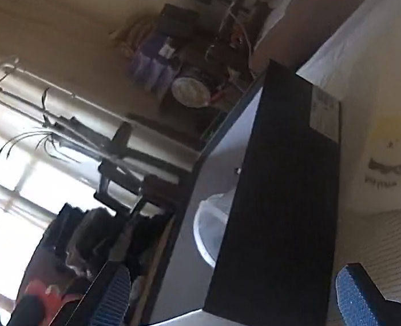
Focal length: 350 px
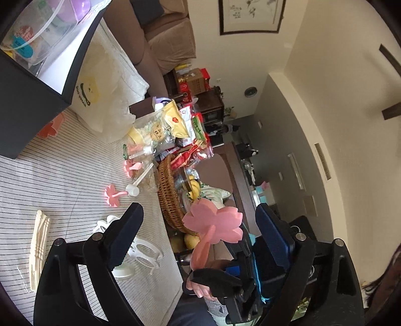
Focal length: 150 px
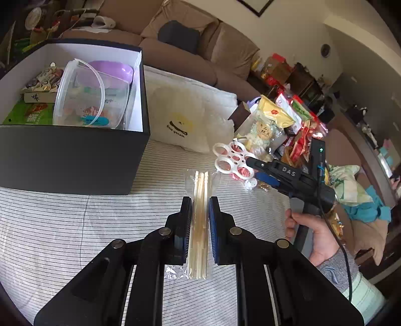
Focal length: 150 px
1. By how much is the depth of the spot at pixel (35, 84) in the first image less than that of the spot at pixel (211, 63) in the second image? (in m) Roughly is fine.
0.4 m
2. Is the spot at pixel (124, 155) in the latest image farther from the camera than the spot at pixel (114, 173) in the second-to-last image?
nope
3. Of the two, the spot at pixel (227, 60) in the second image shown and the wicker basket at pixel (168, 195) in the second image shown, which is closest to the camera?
the wicker basket at pixel (168, 195) in the second image shown
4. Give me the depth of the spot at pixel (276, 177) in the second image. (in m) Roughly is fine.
approx. 3.7 m
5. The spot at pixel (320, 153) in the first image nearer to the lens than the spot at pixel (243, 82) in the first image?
yep
